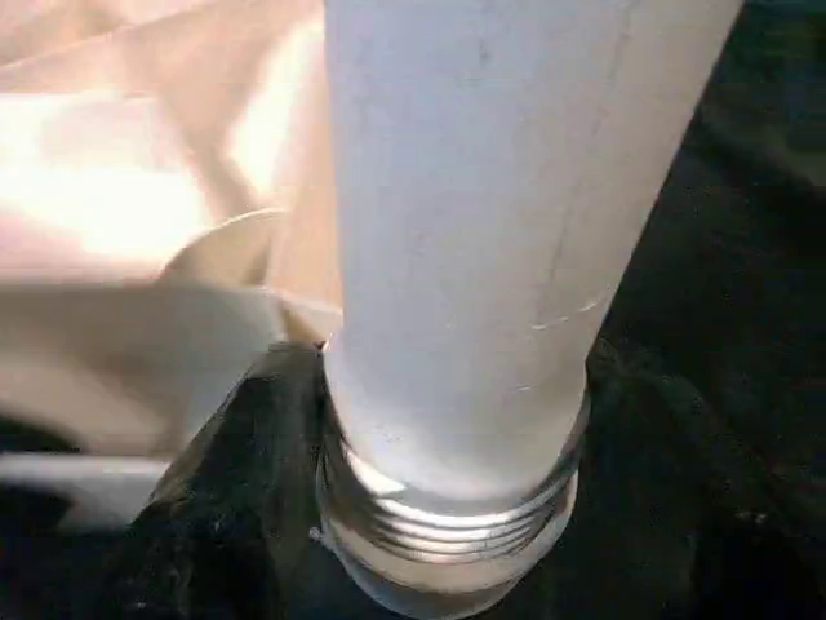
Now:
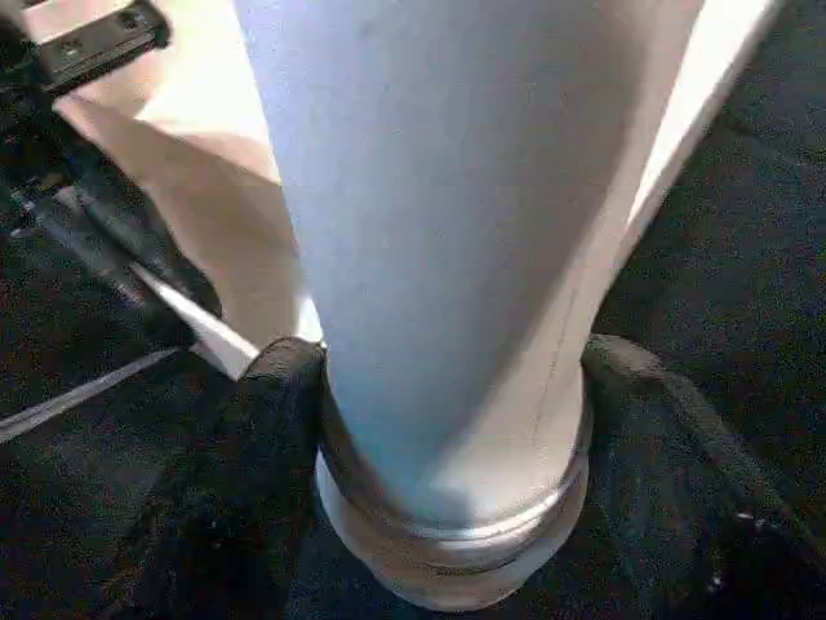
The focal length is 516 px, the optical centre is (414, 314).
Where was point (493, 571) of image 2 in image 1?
moved
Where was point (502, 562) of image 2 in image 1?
moved
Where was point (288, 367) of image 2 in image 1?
on the gripper
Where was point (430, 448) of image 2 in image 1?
moved
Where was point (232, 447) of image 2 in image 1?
on the gripper
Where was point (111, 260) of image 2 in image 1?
out of view
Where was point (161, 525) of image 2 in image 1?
on the gripper
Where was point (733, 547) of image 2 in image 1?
on the gripper
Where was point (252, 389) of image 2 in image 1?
on the gripper
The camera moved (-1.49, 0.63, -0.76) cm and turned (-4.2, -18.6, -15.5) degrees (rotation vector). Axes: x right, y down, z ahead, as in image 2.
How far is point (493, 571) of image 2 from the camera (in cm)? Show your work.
Match in image 1: it moved, so can't triangulate
Depth by eye: about 8.0 cm
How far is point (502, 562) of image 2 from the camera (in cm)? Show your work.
Match in image 1: it moved, so can't triangulate
Depth by eye: about 7.9 cm
